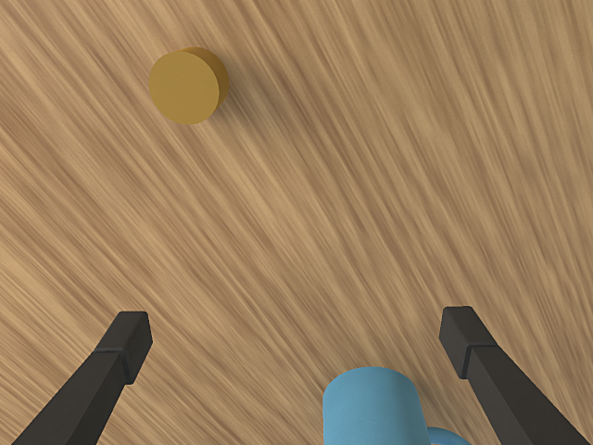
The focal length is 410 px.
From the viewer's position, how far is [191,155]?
20.9 cm

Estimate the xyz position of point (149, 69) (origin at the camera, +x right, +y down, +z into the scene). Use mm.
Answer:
(-69, -71, 190)

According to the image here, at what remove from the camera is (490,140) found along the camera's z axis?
199mm

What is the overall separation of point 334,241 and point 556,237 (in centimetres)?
12.1

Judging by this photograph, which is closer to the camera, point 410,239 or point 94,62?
point 94,62

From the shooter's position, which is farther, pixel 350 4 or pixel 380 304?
pixel 380 304

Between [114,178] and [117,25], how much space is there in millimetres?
75

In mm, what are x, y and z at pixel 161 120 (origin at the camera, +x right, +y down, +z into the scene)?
(-67, -50, 201)

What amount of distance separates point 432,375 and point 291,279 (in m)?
0.121

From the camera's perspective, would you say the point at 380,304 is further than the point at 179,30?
Yes

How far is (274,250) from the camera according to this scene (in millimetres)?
233

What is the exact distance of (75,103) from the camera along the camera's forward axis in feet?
0.652

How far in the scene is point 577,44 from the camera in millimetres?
178

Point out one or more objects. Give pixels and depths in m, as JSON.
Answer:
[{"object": "cylinder", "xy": [188, 84], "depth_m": 0.170}]

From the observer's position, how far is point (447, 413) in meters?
0.291

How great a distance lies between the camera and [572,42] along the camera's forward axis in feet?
0.585

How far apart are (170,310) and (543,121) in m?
0.231

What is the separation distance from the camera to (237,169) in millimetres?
211
